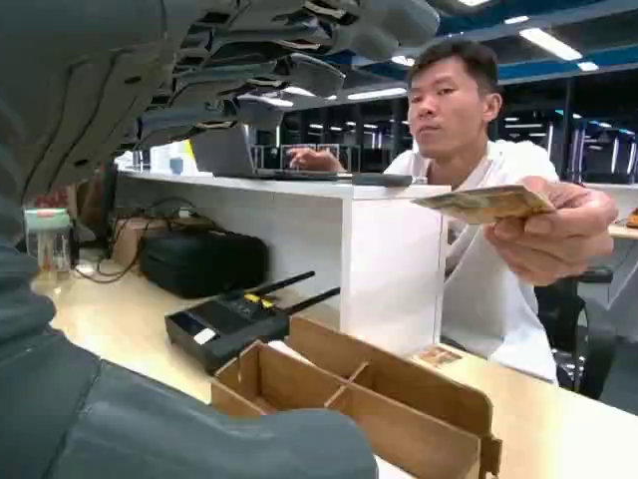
Operator: Which is farther out, pixel (464, 441) or pixel (205, 153)?
Robot: pixel (205, 153)
Operator: Where in the image do you see the wooden box, and how far from the camera (in m)?
Robot: (349, 393), 0.30 m
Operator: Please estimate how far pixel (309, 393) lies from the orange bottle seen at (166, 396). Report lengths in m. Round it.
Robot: no orange bottle visible
